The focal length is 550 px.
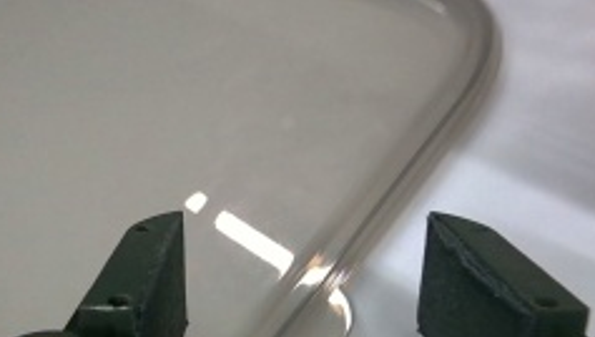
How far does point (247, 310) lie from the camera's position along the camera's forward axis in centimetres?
12.8

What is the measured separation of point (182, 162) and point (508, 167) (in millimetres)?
87

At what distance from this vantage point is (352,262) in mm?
130

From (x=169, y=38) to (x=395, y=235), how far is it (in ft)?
0.342

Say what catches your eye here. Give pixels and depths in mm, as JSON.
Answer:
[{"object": "tray", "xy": [104, 79], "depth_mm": 182}]

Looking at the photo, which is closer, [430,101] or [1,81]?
[430,101]

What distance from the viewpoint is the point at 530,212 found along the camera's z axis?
13.0 centimetres

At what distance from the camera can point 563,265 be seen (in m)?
0.122

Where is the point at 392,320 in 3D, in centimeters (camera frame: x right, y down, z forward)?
(2.1, 3.4, 12.1)

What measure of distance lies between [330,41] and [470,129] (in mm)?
51

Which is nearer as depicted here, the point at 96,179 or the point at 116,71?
the point at 96,179

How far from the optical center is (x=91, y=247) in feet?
0.480

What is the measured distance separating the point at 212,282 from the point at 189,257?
1.0 centimetres

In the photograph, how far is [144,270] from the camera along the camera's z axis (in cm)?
7.7

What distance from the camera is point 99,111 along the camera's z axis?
17.4 cm

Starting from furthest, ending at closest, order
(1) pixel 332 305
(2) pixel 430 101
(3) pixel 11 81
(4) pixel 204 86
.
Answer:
(3) pixel 11 81 > (4) pixel 204 86 > (2) pixel 430 101 > (1) pixel 332 305

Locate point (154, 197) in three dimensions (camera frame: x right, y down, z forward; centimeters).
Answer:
(-4.0, 0.8, 15.1)

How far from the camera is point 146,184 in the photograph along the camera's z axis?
0.154m
